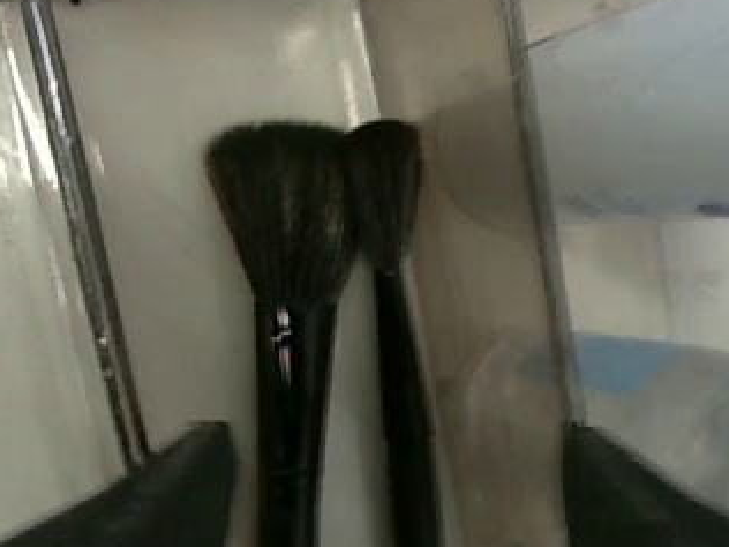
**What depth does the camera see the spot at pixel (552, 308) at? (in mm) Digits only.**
170

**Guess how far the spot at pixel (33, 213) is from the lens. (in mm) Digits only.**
187

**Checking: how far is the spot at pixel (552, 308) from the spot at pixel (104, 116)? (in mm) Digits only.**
100

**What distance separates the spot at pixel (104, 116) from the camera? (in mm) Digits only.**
192

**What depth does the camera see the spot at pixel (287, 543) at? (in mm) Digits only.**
197

